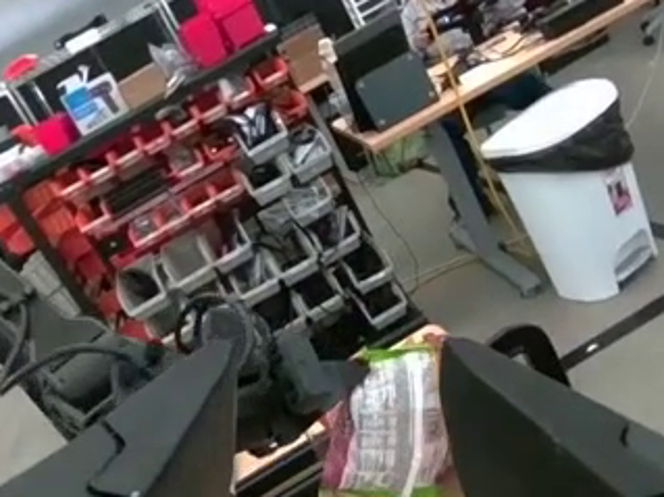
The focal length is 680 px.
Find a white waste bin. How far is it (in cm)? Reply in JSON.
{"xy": [556, 152], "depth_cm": 191.6}
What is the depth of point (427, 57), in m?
2.27
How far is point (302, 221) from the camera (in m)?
2.25
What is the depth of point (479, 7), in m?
2.64
